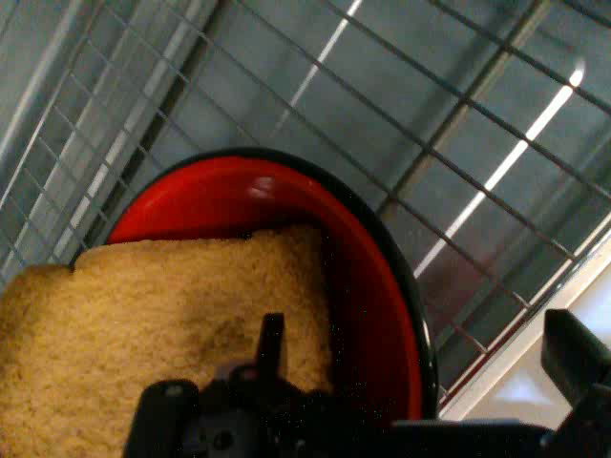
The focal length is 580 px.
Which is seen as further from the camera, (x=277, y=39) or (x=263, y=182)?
(x=277, y=39)

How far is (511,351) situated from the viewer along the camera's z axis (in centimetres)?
23.5

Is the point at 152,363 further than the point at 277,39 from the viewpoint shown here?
No

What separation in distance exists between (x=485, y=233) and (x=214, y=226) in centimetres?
12.3

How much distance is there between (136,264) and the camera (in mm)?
231

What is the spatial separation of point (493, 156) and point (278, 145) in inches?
4.73

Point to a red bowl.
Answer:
(372, 315)

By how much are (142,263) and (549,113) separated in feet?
0.61

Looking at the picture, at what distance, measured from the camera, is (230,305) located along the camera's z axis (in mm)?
222

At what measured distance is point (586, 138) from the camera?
247 millimetres

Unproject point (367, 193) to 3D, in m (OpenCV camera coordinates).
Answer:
(0.031, -0.018, 0.297)

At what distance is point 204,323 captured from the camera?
22.0 centimetres

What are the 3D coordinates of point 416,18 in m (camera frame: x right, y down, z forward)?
(0.055, -0.105, 0.289)

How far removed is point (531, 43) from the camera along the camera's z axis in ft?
0.86

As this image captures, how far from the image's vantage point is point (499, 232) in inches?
10.34

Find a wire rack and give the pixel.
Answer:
[458, 144]

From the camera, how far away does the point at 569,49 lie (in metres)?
0.25

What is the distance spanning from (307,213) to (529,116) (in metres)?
0.11

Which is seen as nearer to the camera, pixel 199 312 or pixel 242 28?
pixel 199 312
